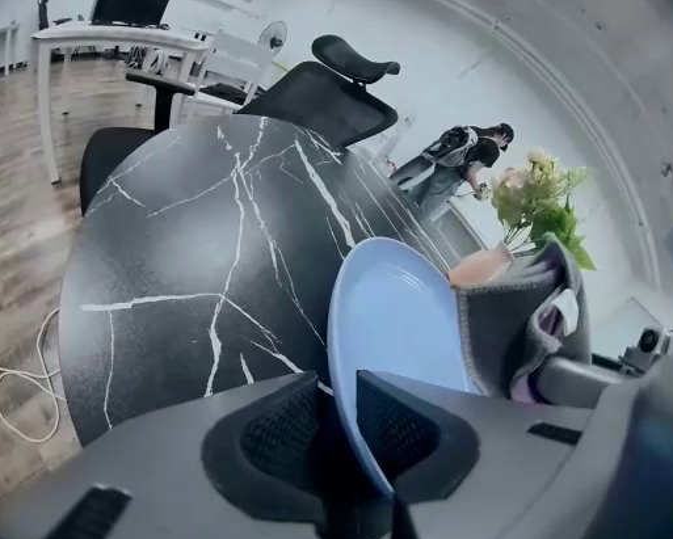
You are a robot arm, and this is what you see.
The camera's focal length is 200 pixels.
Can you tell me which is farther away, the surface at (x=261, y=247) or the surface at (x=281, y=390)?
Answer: The surface at (x=261, y=247).
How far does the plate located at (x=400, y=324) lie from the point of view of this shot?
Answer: 18.6 cm.
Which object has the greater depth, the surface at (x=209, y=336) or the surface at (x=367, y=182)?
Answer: The surface at (x=367, y=182).
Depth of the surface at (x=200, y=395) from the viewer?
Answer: 7.0 cm.
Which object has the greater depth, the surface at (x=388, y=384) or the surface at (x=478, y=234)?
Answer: The surface at (x=478, y=234).
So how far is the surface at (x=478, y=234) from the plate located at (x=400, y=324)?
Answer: 240.7 cm.
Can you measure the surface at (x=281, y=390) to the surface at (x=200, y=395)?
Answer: 3.8 cm.
